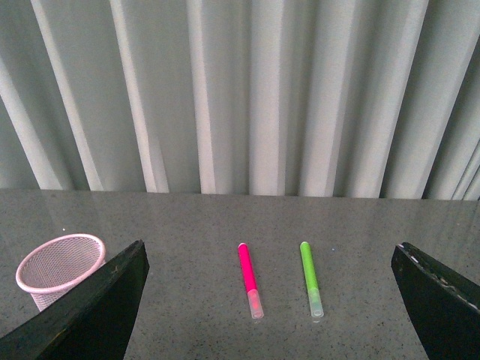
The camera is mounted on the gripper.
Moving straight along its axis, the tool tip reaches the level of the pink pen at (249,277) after 22.9 cm.
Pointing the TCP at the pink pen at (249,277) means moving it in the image down.
